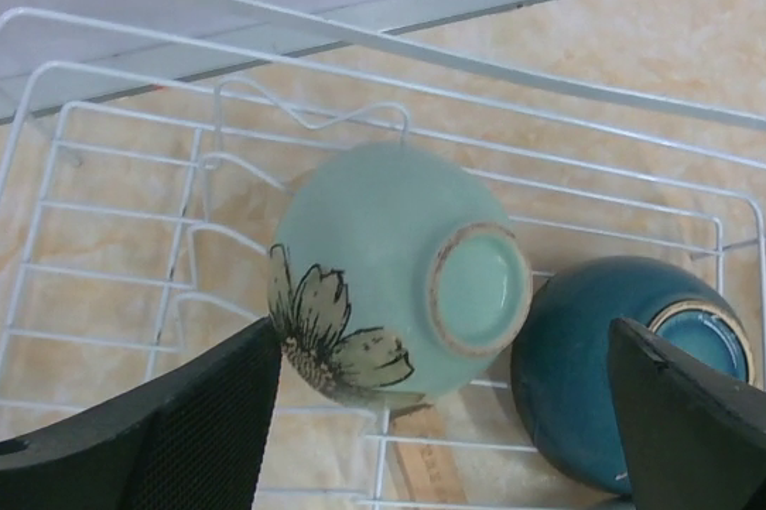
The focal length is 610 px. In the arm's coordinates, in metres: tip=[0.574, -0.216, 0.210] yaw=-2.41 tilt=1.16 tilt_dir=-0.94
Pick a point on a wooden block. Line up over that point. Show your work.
Wooden block: at (427, 461)
Spot straight below the gripper: (389, 369)
Gap right in the picture ≈ 0.033 m
Gap up in the picture ≈ -0.036 m
Picture right, in the arm's axes = (cos(yaw), sin(yaw)) = (cos(-2.41), sin(-2.41)) = (-0.744, -0.668)
Picture up, in the arm's axes = (-sin(yaw), cos(yaw)) = (0.668, -0.744)
Move = gap right * picture right + gap up * picture up = 0.033 * (-0.744, -0.668) + (-0.036) * (0.668, -0.744) = (-0.049, 0.005) m
Goal = tip + move = (0.574, -0.216) + (-0.049, 0.005) = (0.525, -0.211) m
Length of the move = sqrt((-0.049)^2 + 0.005^2) = 0.049 m
Lined up before moving (within 0.02 m)? 0.049 >= 0.02, so no
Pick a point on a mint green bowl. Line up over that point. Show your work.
Mint green bowl: at (402, 284)
Spot straight below the gripper: (389, 369)
Gap right in the picture ≈ 0.001 m
Gap up in the picture ≈ 0.028 m
Picture right, in the arm's axes = (cos(yaw), sin(yaw)) = (cos(-2.41), sin(-2.41)) = (-0.744, -0.668)
Picture up, in the arm's axes = (-sin(yaw), cos(yaw)) = (0.668, -0.744)
Move = gap right * picture right + gap up * picture up = 0.001 * (-0.744, -0.668) + 0.028 * (0.668, -0.744) = (0.018, -0.021) m
Goal = tip + move = (0.574, -0.216) + (0.018, -0.021) = (0.592, -0.237) m
Length of the move = sqrt(0.018^2 + (-0.021)^2) = 0.028 m
Lined up before moving (within 0.02 m)? 0.028 >= 0.02, so no
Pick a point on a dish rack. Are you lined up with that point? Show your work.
Dish rack: at (61, 252)
Spot straight below the gripper: (389, 369)
Gap right in the picture ≈ -0.151 m
Gap up in the picture ≈ 0.060 m
Picture right, in the arm's axes = (cos(yaw), sin(yaw)) = (cos(-2.41), sin(-2.41)) = (-0.744, -0.668)
Picture up, in the arm's axes = (-sin(yaw), cos(yaw)) = (0.668, -0.744)
Move = gap right * picture right + gap up * picture up = -0.151 * (-0.744, -0.668) + 0.060 * (0.668, -0.744) = (0.152, 0.056) m
Goal = tip + move = (0.574, -0.216) + (0.152, 0.056) = (0.726, -0.160) m
Length of the move = sqrt(0.152^2 + 0.056^2) = 0.162 m
Lined up (within 0.02 m)? 0.162 >= 0.02, so no
